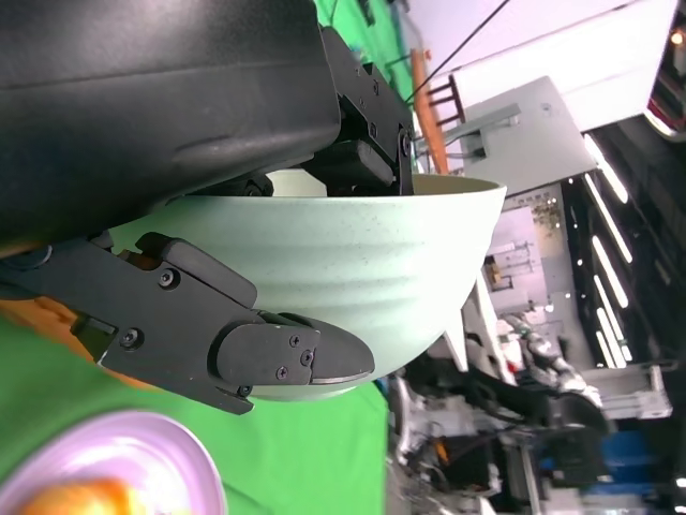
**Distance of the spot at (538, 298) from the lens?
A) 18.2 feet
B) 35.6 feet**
A

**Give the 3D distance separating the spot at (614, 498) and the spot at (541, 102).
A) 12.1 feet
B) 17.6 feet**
B

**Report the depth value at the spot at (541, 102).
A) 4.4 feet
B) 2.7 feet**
A

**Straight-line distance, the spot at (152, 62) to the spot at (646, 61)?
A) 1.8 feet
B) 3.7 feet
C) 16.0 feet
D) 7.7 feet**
D

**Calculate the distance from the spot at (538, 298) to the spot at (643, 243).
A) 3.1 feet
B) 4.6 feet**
B

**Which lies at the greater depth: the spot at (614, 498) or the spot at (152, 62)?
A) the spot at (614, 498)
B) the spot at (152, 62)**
A

